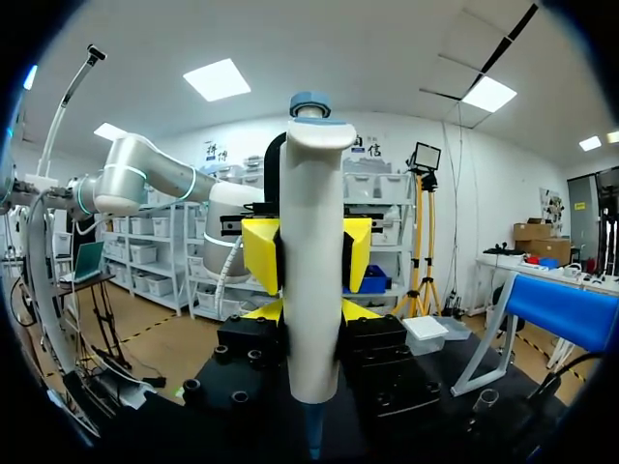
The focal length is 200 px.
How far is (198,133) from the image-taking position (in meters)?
2.554

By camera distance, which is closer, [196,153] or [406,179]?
[406,179]

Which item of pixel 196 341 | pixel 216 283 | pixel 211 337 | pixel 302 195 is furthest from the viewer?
pixel 216 283

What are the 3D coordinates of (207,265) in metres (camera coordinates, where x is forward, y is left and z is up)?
(0.319, 0.186, -0.070)

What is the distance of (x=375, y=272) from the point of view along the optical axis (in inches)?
77.60

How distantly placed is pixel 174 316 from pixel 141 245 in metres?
1.453

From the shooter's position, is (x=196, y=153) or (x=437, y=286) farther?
(x=196, y=153)

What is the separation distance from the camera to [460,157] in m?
2.159

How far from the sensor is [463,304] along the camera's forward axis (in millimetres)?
2093

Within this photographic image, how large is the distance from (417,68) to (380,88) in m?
0.525

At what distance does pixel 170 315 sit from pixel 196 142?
2462 millimetres

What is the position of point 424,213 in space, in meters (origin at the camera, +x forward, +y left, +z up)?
(2.162, -1.304, 0.148)

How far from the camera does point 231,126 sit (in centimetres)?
250.0

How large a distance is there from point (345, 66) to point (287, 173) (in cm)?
209.9

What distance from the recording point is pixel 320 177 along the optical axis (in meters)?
0.062

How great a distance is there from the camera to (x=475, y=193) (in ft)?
7.004

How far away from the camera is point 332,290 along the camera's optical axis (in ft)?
0.224

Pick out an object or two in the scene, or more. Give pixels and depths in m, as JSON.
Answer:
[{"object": "pipette", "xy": [311, 243], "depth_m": 0.064}]
